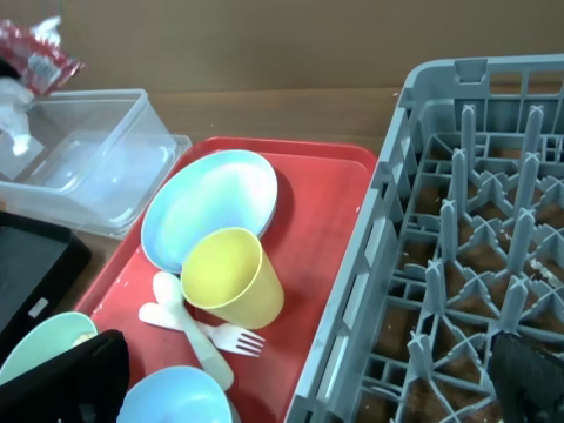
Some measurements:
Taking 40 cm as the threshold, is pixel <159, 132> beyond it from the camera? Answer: yes
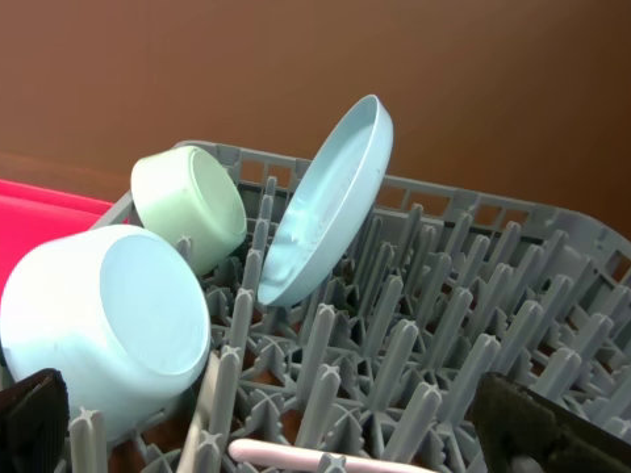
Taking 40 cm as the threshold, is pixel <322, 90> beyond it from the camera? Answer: yes
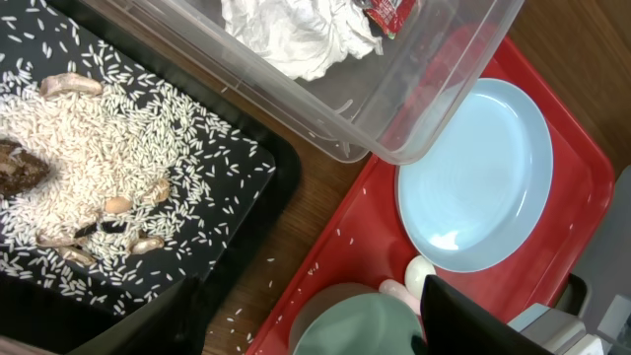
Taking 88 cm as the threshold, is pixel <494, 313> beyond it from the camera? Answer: no
